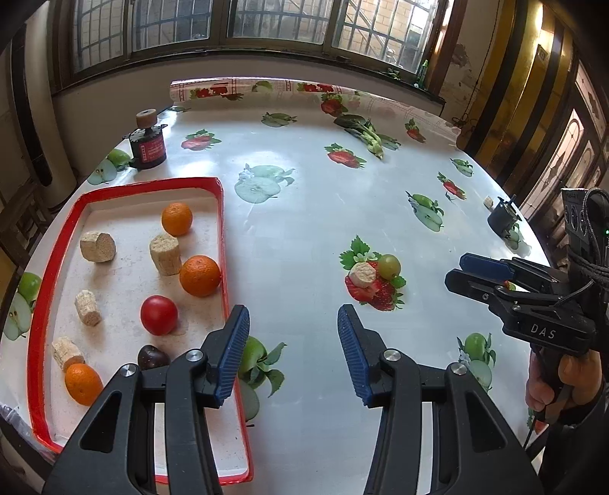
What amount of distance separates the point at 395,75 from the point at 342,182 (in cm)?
122.6

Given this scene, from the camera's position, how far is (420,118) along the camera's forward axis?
0.560 m

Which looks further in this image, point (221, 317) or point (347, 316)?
point (221, 317)

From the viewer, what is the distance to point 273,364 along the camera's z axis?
6.79 inches

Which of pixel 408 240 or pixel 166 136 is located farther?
pixel 166 136

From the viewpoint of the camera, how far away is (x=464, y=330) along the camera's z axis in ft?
0.692

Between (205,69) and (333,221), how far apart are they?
1.302 m

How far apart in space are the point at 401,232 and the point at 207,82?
1.670 feet

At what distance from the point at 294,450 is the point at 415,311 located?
0.180 meters

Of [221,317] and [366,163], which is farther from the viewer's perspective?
[366,163]

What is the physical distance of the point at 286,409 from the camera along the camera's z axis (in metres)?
0.151

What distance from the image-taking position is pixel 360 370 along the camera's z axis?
7.5 cm

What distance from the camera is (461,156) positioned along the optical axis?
0.556m

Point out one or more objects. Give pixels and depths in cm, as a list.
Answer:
- dark plum (152, 357): 13.5 cm
- red tomato (159, 315): 15.5 cm
- small dark jar (147, 147): 28.4 cm
- red-edged tray (136, 247): 21.4 cm
- leafy green vegetable (365, 133): 46.0 cm

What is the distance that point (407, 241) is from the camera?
285 millimetres

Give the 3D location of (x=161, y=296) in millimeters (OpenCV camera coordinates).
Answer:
(-106, 38, 166)

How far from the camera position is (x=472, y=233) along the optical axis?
0.333m

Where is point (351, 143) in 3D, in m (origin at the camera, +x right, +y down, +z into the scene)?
(0.124, -0.224, 0.450)
